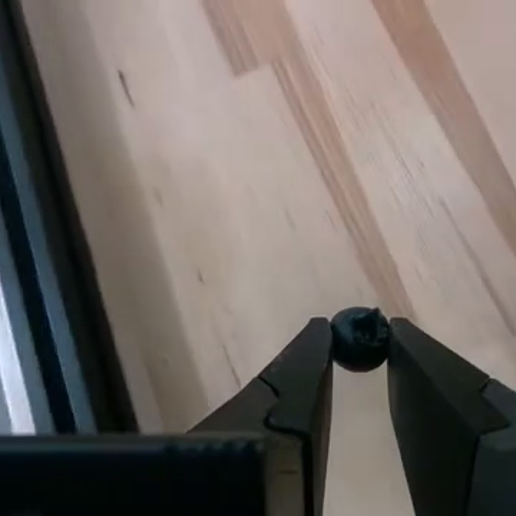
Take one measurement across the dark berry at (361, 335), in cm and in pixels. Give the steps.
Physical size ≈ 1.4 cm
Edges: (361, 307), (361, 371)
Apparent size = 371 - 307 = 64 px
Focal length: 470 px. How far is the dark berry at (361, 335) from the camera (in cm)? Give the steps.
Depth = focal length × physical size / apparent size = 470 × 1.4 / 64 = 10.3 cm
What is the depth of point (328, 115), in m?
0.156
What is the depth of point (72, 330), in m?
0.142
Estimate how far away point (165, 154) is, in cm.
16.3
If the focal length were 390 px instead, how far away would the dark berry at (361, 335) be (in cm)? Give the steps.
Depth = focal length × physical size / apparent size = 390 × 1.4 / 64 = 8.5 cm
